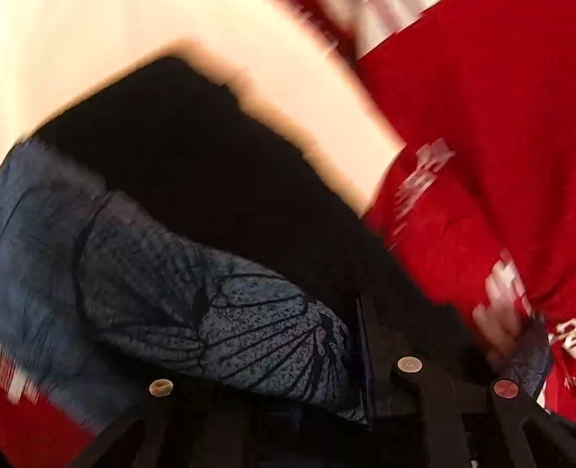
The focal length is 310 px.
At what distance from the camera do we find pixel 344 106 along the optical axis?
1.022 ft

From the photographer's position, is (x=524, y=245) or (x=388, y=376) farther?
(x=524, y=245)

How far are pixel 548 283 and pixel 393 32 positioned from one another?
516 mm

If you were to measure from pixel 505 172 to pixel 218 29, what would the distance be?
0.412 metres

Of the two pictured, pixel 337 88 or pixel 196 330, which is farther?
pixel 337 88

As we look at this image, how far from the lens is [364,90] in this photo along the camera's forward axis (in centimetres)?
37.3

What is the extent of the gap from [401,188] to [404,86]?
140 mm

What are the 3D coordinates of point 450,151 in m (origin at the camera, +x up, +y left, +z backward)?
(0.118, -0.230, -0.392)

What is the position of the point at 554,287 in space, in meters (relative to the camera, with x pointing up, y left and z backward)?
(-0.110, -0.499, -0.427)

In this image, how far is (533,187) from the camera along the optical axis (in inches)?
14.02

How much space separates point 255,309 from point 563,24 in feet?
1.647

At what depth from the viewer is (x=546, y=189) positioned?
1.137 feet

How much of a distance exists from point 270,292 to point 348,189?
0.672 feet

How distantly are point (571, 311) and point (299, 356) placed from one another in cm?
69.3

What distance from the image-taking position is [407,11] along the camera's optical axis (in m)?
0.287

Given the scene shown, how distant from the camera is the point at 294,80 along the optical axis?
10.66 inches

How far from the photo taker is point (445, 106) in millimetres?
349

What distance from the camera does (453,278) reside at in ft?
1.128

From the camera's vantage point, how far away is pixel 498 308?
1.284 ft

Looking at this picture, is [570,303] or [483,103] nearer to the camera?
[483,103]

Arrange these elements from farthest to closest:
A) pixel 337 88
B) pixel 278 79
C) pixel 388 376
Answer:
pixel 337 88, pixel 278 79, pixel 388 376

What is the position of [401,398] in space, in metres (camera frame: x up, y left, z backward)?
(-0.042, -0.027, -0.067)

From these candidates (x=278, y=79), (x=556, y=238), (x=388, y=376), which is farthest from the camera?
(x=556, y=238)
